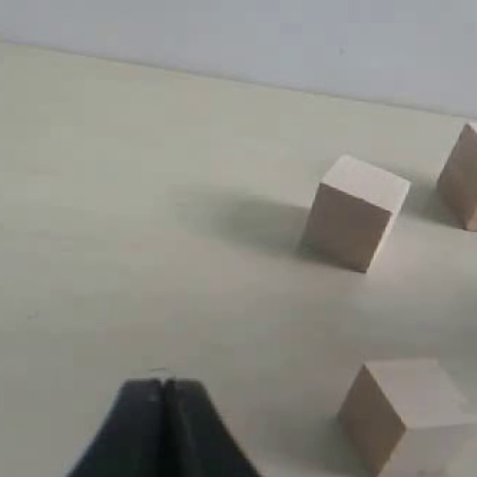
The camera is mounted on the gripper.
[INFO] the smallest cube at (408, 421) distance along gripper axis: 15.9 cm
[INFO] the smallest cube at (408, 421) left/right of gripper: right
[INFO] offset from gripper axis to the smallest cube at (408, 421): right: 10.5 cm, down: 10.8 cm
